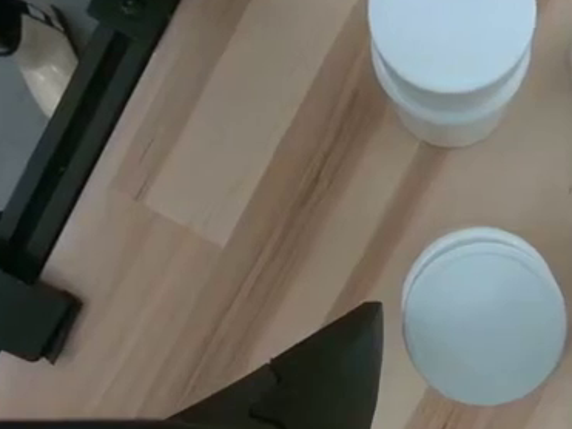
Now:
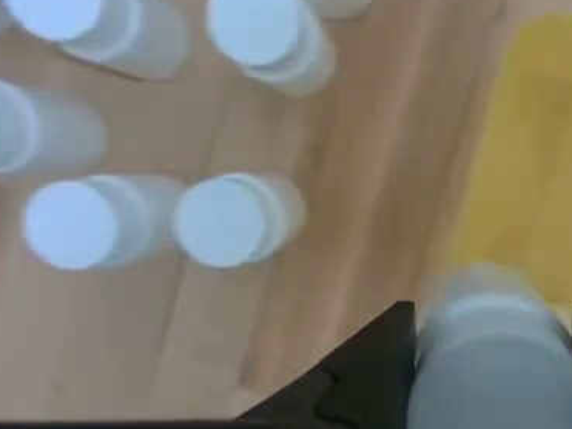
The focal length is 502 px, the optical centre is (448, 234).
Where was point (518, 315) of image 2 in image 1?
moved
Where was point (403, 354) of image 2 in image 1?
on the gripper
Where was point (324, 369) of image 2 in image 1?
on the gripper
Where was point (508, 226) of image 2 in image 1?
out of view
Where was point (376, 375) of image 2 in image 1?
on the gripper
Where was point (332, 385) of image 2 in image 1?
on the gripper
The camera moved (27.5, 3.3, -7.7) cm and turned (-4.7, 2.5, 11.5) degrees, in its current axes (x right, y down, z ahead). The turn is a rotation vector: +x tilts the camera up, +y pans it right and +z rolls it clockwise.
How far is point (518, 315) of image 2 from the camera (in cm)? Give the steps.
In image 1: it moved, so can't triangulate
Depth ≈ 9.3 cm
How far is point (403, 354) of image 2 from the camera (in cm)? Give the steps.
In image 1: it moves with the camera, so can't triangulate
Depth ≈ 8.5 cm
